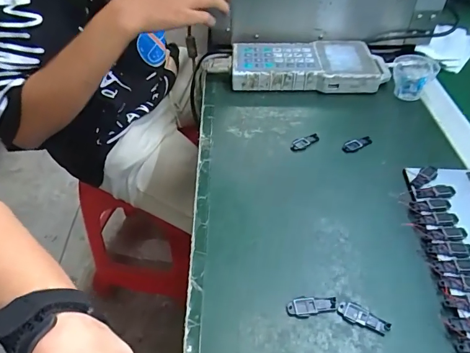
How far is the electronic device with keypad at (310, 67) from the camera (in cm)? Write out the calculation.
Edge pixels: (231, 68), (388, 68)
Real size ~ 23.2 cm
Apparent size = 388 - 231 = 157 px
Focal length ~ 390 px
Depth = focal length * real size / apparent size = 390 * 23.2 / 157 = 57.6 cm
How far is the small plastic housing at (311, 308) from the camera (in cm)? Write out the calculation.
Edge pixels: (286, 307), (336, 307)
Real size ~ 4.1 cm
Apparent size = 336 - 286 = 50 px
Depth = focal length * real size / apparent size = 390 * 4.1 / 50 = 32.0 cm
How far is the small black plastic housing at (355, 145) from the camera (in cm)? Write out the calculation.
Edge pixels: (341, 149), (372, 141)
Real size ~ 3.7 cm
Apparent size = sqrt((372 - 341)**2 + (149 - 141)**2) = 32 px
Depth = focal length * real size / apparent size = 390 * 3.7 / 32 = 45.1 cm
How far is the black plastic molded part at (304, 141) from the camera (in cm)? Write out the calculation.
Edge pixels: (290, 147), (319, 138)
Real size ~ 3.6 cm
Apparent size = sqrt((319 - 290)**2 + (147 - 138)**2) = 30 px
Depth = focal length * real size / apparent size = 390 * 3.6 / 30 = 46.8 cm
